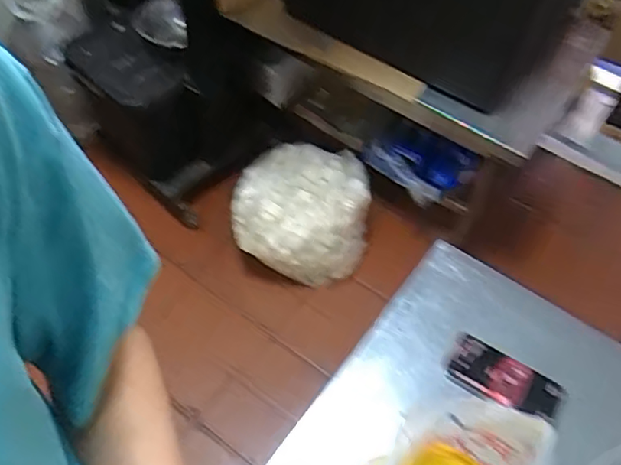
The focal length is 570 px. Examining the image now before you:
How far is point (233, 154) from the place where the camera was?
1887 millimetres

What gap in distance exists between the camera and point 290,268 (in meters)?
1.646

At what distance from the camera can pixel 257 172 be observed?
168.3 centimetres

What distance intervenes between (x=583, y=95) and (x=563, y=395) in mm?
2180

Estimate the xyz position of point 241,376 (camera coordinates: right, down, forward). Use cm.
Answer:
(-19.1, 39.7, 157.9)

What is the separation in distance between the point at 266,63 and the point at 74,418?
1566 mm

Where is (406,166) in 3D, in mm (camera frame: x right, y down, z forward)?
(294, -203, 1755)

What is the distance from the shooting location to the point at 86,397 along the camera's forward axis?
365 mm

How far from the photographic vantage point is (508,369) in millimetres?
736

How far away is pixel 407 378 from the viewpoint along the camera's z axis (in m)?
0.739

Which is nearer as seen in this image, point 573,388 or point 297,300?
point 573,388

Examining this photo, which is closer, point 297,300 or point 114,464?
point 114,464

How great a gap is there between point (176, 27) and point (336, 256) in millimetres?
814

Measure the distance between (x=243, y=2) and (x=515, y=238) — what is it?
108.9 cm

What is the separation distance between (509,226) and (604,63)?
0.725m

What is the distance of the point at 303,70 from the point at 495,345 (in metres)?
1.277

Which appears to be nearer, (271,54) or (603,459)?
(603,459)

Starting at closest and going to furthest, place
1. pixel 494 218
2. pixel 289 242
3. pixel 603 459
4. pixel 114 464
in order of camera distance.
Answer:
pixel 114 464 → pixel 603 459 → pixel 289 242 → pixel 494 218

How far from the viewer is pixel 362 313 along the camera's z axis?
1687 millimetres

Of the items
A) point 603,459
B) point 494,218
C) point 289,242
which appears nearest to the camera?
point 603,459

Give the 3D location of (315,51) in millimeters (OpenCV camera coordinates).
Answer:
(14, -507, 1607)

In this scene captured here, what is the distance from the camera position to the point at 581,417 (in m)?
0.689

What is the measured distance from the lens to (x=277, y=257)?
1623 millimetres
